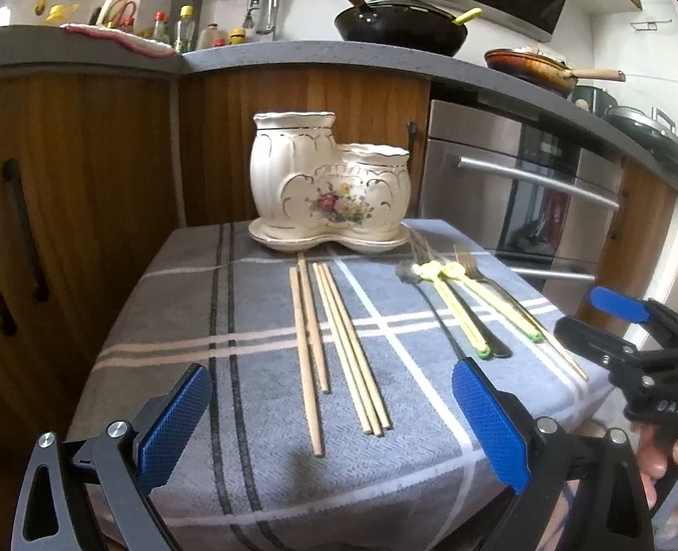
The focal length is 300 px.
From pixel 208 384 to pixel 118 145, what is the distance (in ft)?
1.323

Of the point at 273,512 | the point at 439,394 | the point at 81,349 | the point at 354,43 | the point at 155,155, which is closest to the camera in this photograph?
the point at 273,512

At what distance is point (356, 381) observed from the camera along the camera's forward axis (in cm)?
17.7

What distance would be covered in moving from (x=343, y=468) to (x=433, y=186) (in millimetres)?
523

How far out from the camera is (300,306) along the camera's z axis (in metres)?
0.242

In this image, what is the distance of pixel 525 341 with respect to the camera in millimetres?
217

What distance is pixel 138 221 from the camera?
0.395m

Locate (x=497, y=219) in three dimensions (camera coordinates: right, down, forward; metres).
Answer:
(0.339, -0.121, 0.570)

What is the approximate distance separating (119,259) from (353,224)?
0.338 meters

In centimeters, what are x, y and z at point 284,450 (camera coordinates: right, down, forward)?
(-2.7, 8.9, 13.2)

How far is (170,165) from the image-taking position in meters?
0.483

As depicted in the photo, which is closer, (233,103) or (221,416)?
(221,416)

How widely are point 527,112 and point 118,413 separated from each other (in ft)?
2.551

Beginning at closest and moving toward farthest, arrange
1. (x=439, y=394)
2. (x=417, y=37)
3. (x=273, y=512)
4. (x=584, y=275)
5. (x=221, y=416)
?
1. (x=273, y=512)
2. (x=221, y=416)
3. (x=439, y=394)
4. (x=417, y=37)
5. (x=584, y=275)

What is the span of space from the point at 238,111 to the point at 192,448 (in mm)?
525

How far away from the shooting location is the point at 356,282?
290mm

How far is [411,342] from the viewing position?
0.215 meters

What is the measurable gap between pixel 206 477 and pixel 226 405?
0.048 meters

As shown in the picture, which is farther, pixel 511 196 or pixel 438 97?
pixel 511 196

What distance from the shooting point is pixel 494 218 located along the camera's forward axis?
1.868ft

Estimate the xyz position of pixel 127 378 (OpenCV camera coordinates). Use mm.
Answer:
(-141, 68, 154)

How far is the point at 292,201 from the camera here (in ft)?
0.947

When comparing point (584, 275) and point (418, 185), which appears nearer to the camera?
point (418, 185)
